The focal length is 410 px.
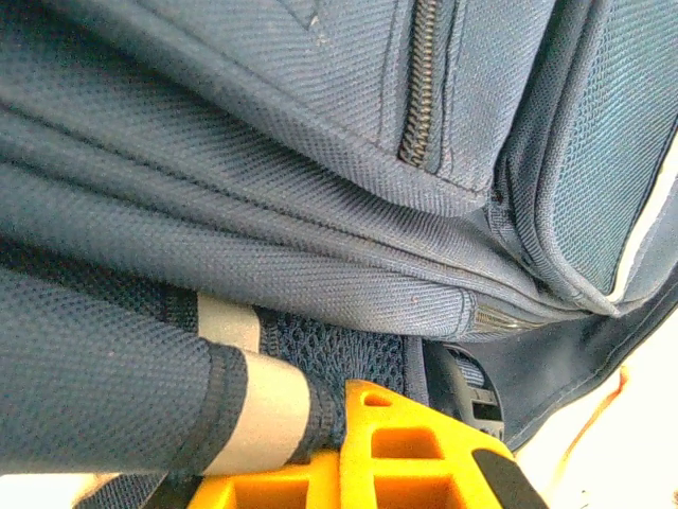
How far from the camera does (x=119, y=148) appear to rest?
5.5 cm

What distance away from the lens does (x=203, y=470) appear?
0.170 feet

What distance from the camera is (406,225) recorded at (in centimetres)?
9.4

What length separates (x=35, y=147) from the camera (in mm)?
50

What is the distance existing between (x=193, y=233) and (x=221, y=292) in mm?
12

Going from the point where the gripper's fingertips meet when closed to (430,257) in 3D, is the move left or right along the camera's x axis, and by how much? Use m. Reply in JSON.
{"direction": "right", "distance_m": 0.023}

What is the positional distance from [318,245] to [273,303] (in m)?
0.014

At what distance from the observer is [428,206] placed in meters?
0.090

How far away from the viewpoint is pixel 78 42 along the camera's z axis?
0.164 ft

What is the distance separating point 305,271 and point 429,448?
0.125 feet

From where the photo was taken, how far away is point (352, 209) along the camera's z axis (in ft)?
0.276

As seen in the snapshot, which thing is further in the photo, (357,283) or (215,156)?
(357,283)

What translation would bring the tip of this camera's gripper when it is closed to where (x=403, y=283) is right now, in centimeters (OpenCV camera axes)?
(1.6, -2.7, 0.7)

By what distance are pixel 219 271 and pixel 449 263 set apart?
0.061 metres

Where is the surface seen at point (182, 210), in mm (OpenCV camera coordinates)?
(-23, -6, 63)

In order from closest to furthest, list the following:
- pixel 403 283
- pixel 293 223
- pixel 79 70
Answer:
pixel 79 70, pixel 293 223, pixel 403 283

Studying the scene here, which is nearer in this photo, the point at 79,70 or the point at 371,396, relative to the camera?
the point at 79,70

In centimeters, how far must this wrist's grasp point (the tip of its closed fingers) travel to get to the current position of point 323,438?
3.2

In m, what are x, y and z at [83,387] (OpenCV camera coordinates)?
(-0.027, 0.015, 0.044)

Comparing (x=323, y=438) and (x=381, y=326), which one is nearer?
(x=323, y=438)

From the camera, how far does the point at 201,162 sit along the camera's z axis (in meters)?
0.063

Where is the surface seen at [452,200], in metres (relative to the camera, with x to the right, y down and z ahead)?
(0.026, -0.011, 0.091)

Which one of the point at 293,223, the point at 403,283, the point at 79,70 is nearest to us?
the point at 79,70

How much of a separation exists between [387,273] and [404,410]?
3.2 cm

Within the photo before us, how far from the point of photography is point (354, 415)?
0.244ft
